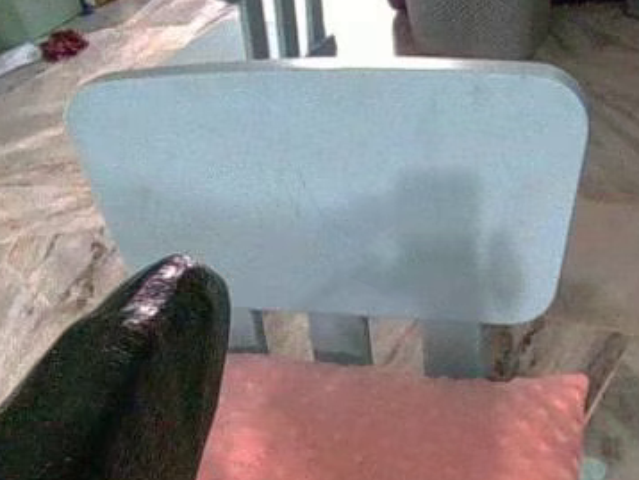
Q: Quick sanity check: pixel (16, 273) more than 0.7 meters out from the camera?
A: Yep
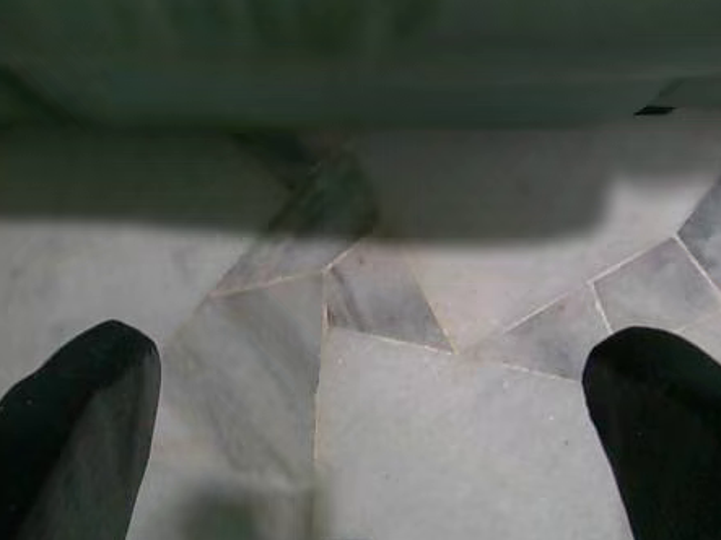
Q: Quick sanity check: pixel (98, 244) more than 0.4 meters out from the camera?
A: Yep
